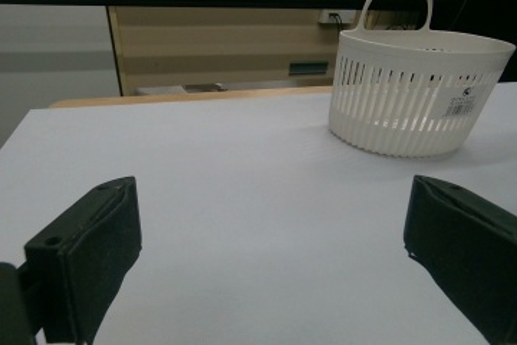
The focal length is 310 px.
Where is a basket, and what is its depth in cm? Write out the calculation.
Location: (418, 98)
Opposite edges: (339, 44), (477, 119)
Size in pixels = √((477 - 339)² + (119 - 44)²) = 157 px
Actual size ≈ 14.9 cm
Depth = focal length · actual size / size in pixels = 310 · 14.9 / 157 = 29.4 cm
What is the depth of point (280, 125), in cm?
36.2
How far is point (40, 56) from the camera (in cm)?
118.6
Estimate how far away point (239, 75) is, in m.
1.50
